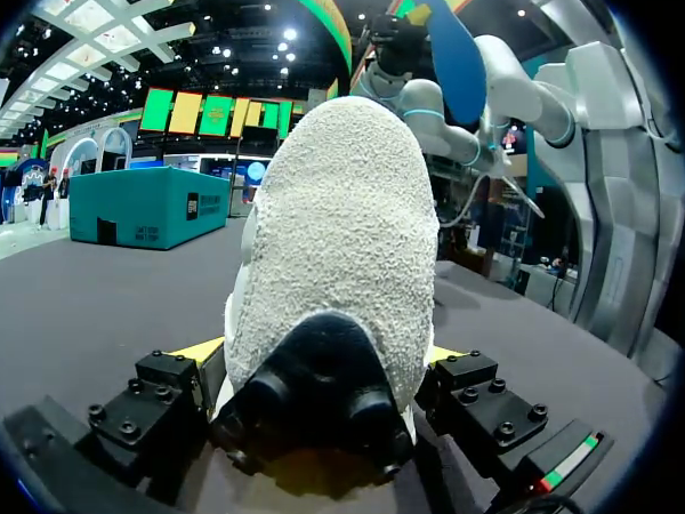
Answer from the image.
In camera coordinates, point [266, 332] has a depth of 2.3 inches.
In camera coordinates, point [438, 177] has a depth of 103.1 inches.
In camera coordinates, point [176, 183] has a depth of 12.8 inches.
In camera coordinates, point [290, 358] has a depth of 2.1 inches.
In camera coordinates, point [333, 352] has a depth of 2.1 inches.
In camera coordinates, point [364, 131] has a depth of 2.7 inches.
